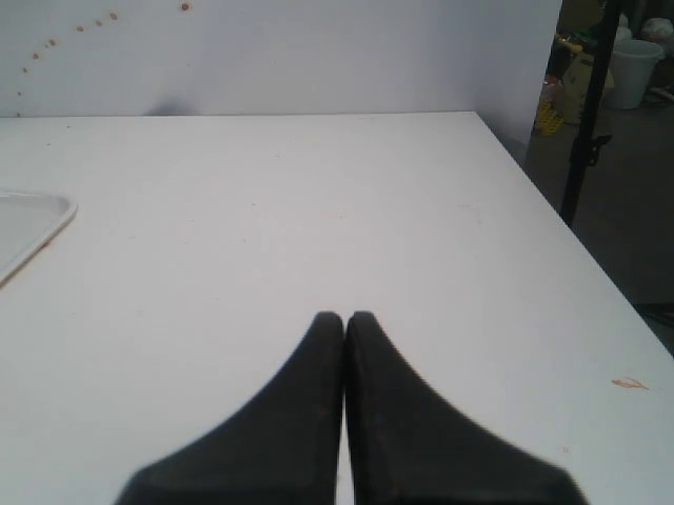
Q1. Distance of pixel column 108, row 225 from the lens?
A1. Approximately 48.9 cm.

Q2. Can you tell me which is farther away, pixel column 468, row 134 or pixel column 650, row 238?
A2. Pixel column 650, row 238.

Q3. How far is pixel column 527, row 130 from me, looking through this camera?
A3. Approximately 77.5 cm.

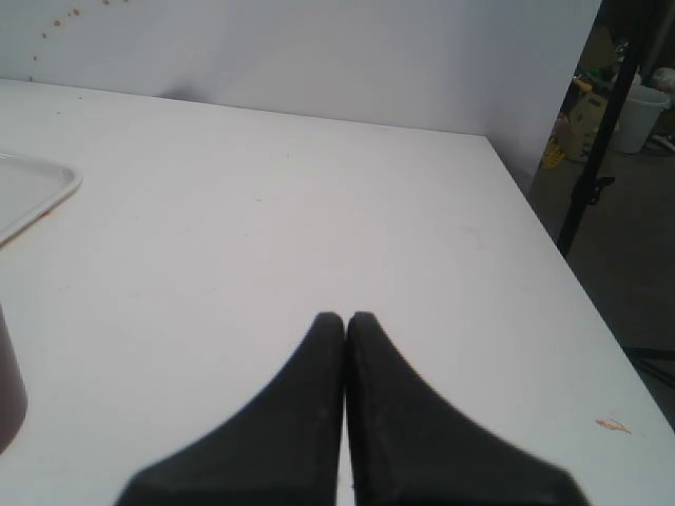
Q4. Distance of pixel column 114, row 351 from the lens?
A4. Approximately 33.8 cm.

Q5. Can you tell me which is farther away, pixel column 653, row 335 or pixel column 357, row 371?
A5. Pixel column 653, row 335.

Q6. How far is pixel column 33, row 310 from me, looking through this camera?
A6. Approximately 36.0 cm.

